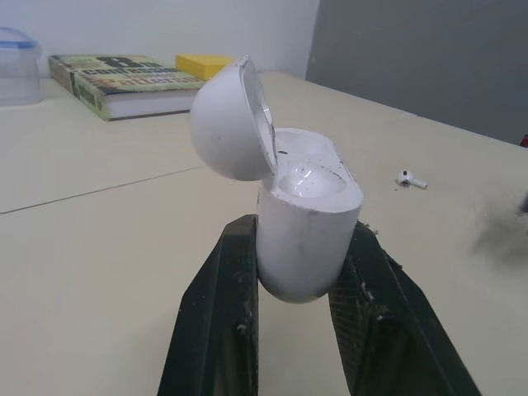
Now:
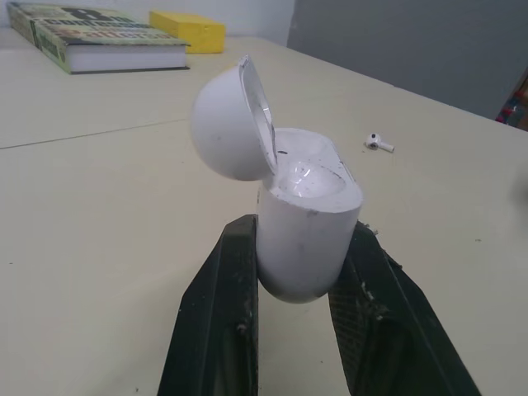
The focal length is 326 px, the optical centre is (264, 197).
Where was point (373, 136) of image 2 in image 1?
[404, 173]
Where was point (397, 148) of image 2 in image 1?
[429, 184]
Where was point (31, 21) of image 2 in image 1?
[71, 73]
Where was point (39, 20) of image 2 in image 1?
[77, 71]
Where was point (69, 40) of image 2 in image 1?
[106, 89]
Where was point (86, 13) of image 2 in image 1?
[118, 61]
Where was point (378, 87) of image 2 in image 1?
[400, 117]
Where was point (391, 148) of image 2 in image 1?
[424, 185]
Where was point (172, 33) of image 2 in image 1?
[198, 75]
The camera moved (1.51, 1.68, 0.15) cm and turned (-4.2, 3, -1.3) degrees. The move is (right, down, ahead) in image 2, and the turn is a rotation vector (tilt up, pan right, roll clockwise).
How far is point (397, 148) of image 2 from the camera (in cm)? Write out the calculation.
In image 1: (429, 184)
Lens distortion: small
Corrected for the turn = (429, 184) rotated by (4.2, -3, 1.3) degrees = (409, 164)
Disparity in y = 164 - 148 = 16 px
Pixels from centre = 164 - 197 = -33 px
Depth = (focal length * move down - pixels from centre * move ahead) / disparity = (326 * 1.68 - (-33) * 0.15) / 16 = (547.68 - (-4.95)) / 16 = 552.63 / 16 = 34.5 cm
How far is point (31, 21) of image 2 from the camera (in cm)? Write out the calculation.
In image 1: (71, 73)
Lens distortion: small
Corrected for the turn = (71, 73) rotated by (4.2, -3, 1.3) degrees = (44, 35)
Disparity in y = 35 - 21 = 14 px
Pixels from centre = 35 - 197 = -162 px
Depth = (focal length * move down - pixels from centre * move ahead) / disparity = (326 * 1.68 - (-162) * 0.15) / 14 = (547.68 - (-24.3)) / 14 = 571.98 / 14 = 40.9 cm
